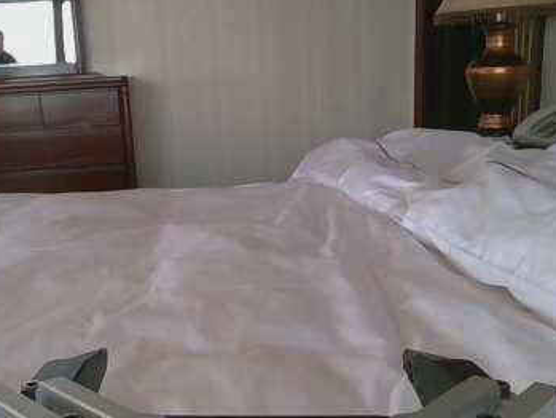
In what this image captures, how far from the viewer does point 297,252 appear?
842 millimetres

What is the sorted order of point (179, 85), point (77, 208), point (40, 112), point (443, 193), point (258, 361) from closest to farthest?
point (258, 361)
point (443, 193)
point (77, 208)
point (40, 112)
point (179, 85)

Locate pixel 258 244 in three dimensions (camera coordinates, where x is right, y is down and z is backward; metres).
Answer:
(-0.028, 0.050, -0.875)

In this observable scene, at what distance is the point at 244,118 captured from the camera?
3.391m

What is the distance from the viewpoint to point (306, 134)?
11.387 ft

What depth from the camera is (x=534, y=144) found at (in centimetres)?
191.6

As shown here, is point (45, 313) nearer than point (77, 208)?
Yes

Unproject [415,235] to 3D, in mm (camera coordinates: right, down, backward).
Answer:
(203, 40, -952)

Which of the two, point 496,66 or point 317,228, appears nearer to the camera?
point 317,228

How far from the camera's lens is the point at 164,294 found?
0.715 meters

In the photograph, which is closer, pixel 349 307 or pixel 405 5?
pixel 349 307

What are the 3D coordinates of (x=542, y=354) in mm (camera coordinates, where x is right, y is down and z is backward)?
(233, 129, -567)

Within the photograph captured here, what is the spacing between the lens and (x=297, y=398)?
1.667 feet

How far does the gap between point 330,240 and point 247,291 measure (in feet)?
0.760

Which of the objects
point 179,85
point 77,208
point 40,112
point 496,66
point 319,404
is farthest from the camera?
point 179,85

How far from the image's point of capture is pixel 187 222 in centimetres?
108.4

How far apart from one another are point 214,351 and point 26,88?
247.1 cm

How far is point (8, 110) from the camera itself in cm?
271.1

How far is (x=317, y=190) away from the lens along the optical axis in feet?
4.307

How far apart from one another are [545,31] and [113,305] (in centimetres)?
214.8

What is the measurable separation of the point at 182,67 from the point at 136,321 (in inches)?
109.75

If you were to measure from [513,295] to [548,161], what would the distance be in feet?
1.185

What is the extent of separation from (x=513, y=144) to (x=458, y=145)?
25.35 inches
